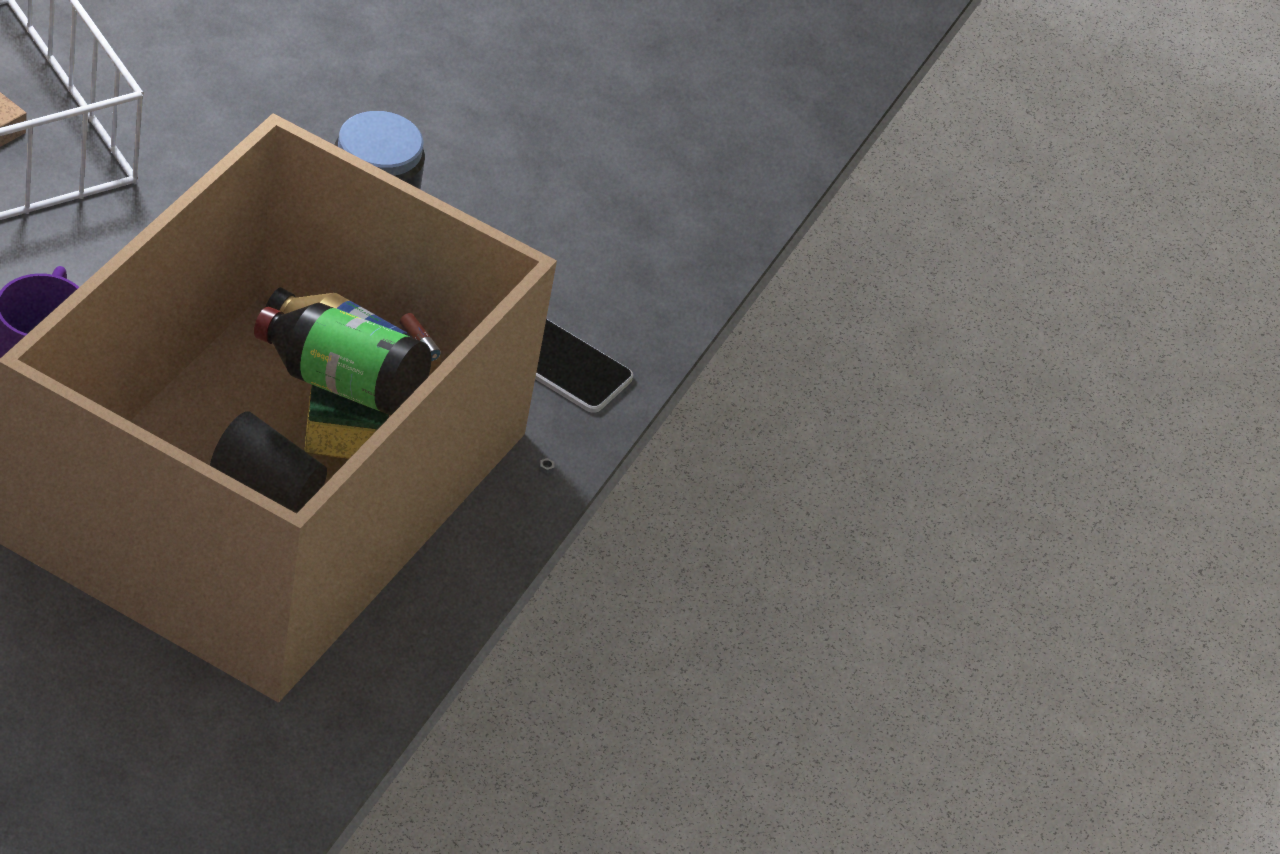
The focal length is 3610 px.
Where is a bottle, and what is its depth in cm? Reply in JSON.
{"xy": [346, 354], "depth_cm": 310.1}
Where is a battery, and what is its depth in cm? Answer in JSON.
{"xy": [419, 333], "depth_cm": 317.5}
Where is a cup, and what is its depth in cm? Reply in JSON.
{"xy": [268, 462], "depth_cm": 315.7}
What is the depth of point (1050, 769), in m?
3.97
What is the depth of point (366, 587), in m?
3.11
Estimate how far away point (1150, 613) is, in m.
4.15
